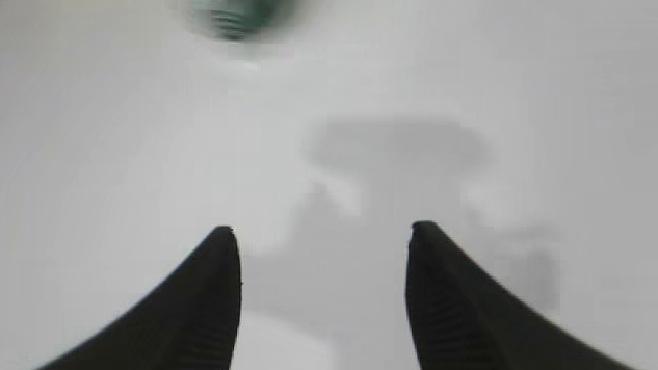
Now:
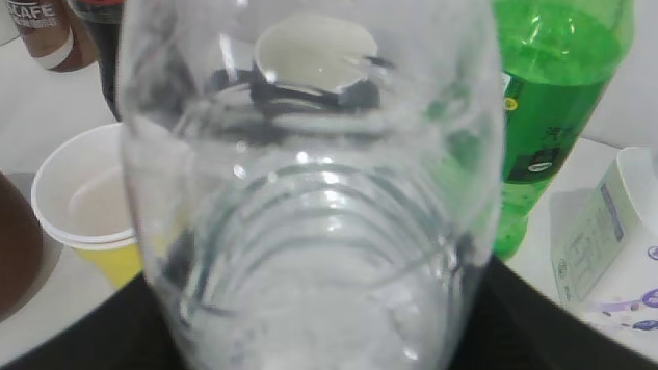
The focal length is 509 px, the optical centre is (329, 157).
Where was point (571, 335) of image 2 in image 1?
on the gripper
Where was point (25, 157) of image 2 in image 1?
out of view
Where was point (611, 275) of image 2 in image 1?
out of view
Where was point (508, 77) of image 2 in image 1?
out of view
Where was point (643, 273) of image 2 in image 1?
out of view
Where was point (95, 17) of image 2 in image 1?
out of view
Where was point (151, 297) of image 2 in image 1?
on the gripper
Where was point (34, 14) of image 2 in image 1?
out of view
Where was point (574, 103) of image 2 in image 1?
out of view
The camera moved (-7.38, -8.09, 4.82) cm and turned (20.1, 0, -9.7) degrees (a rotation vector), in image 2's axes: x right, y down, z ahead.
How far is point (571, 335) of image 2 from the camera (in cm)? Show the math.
Match in image 1: it moves with the camera, so can't triangulate
Depth ≈ 7.5 cm
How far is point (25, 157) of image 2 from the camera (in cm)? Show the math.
Match in image 1: out of view, so can't triangulate
Depth ≈ 35.3 cm
